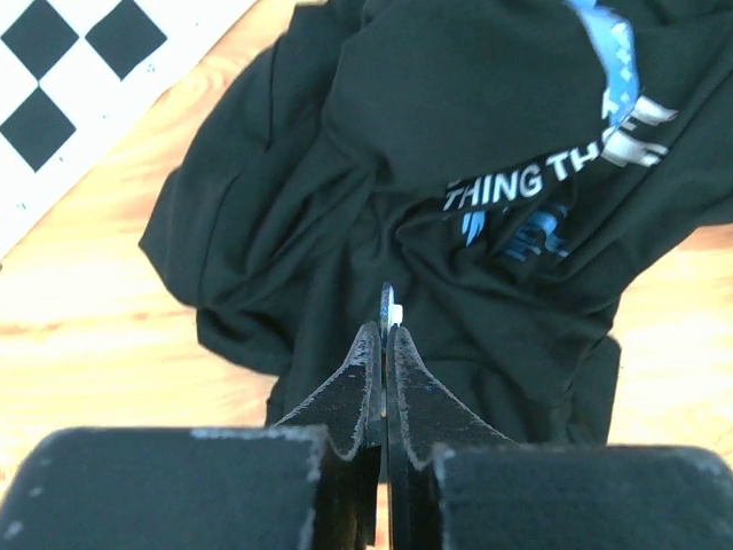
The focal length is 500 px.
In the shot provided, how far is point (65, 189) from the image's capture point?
0.294 meters

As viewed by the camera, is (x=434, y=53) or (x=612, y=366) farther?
(x=612, y=366)

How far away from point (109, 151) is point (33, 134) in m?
0.047

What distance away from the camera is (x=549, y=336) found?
216 millimetres

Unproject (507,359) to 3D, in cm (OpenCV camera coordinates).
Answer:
(6.3, 3.8, 21.8)

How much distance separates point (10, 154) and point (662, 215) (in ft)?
1.177

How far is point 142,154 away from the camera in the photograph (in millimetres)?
288

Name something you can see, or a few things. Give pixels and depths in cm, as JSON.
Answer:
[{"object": "brooch", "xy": [389, 307], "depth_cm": 15.6}, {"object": "garment", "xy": [274, 228], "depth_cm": 21.3}]

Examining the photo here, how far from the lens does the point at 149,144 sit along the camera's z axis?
28.8 centimetres

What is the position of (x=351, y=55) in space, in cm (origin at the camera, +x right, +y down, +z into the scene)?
(-0.5, -7.8, 17.7)

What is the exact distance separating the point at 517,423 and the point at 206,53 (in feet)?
0.851

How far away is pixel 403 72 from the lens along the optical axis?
0.572ft

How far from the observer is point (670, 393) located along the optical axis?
0.827 feet

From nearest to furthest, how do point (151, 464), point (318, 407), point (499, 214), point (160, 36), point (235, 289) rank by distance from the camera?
point (151, 464)
point (318, 407)
point (235, 289)
point (499, 214)
point (160, 36)

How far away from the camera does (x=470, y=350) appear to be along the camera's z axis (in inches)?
9.91

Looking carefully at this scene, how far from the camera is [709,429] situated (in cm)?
25.0

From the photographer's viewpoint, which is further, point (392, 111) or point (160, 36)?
point (160, 36)

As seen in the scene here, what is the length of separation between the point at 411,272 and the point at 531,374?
0.249 feet
